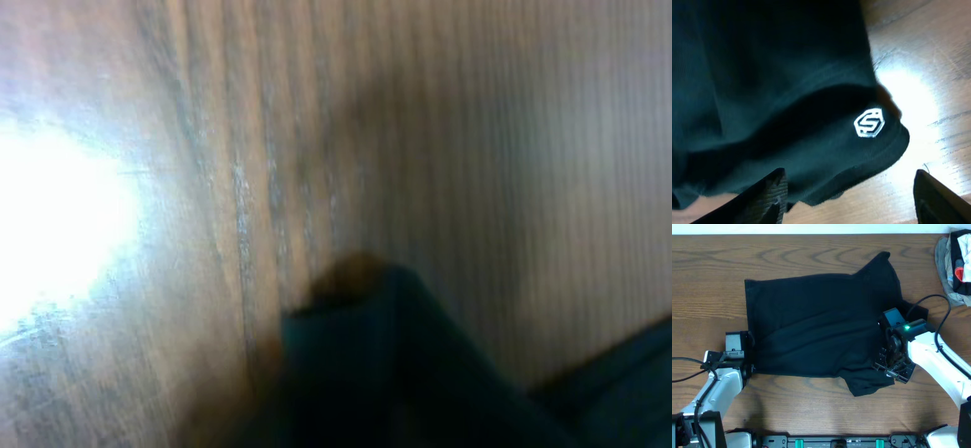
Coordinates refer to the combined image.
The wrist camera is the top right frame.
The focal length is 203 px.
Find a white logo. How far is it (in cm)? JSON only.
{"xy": [869, 122], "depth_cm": 13.3}
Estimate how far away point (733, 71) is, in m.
0.117
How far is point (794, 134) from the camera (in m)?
0.137
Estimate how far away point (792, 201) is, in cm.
17.8
